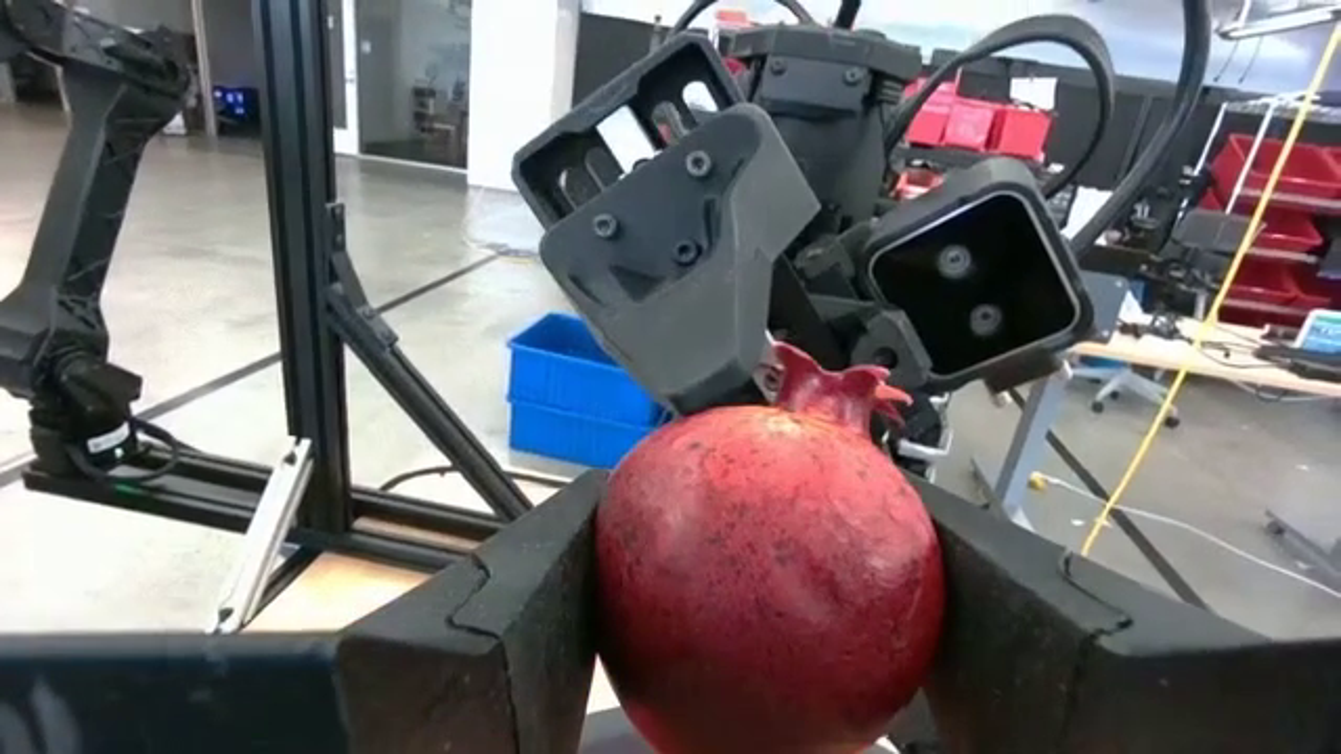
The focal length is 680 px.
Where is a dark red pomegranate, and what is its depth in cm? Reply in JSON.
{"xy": [765, 577], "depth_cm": 7.2}
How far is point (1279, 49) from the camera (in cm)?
407.6
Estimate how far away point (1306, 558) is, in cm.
247.7
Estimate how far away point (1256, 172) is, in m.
3.941
